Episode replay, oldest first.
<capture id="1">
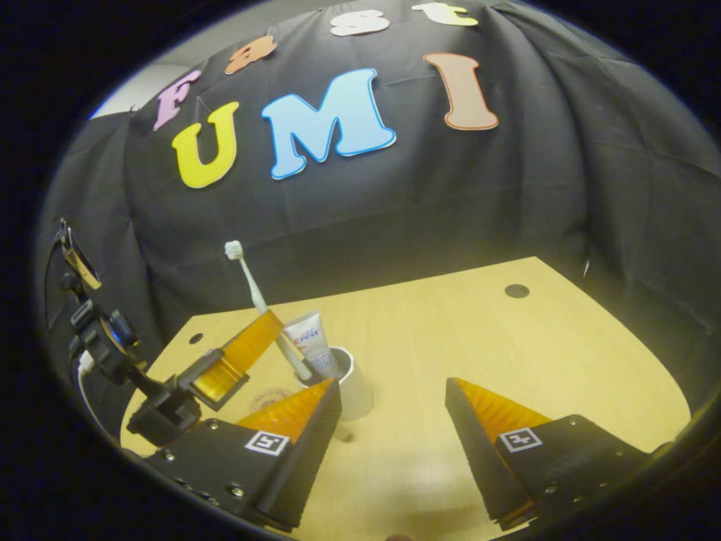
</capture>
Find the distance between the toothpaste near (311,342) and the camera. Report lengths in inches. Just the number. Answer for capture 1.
9.6
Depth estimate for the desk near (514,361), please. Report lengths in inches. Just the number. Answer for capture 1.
10.6
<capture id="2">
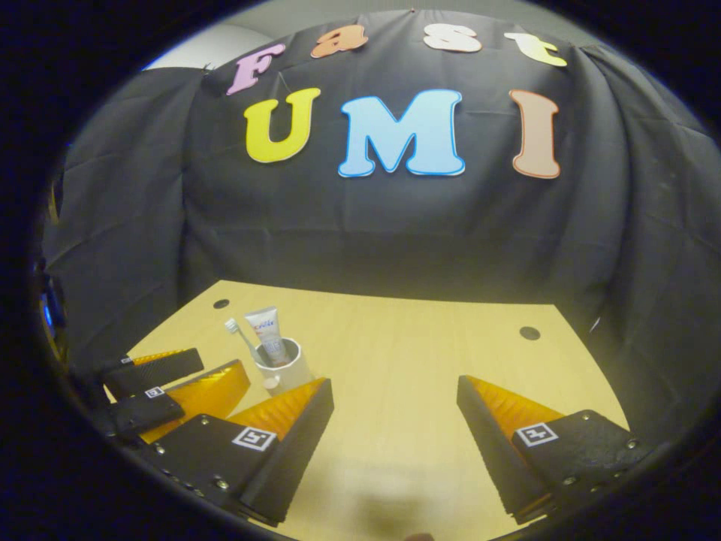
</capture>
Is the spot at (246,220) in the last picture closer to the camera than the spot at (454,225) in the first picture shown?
no
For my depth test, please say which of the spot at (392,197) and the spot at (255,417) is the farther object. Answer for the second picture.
spot at (392,197)
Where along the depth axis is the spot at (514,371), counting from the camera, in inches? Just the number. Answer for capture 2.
13.2
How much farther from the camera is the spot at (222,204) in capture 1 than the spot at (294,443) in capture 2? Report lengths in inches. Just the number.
21.9
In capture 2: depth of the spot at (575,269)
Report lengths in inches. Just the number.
19.7
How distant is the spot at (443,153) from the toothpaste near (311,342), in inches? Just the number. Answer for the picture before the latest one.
21.1
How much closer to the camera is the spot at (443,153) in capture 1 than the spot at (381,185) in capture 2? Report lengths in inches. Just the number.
4.7
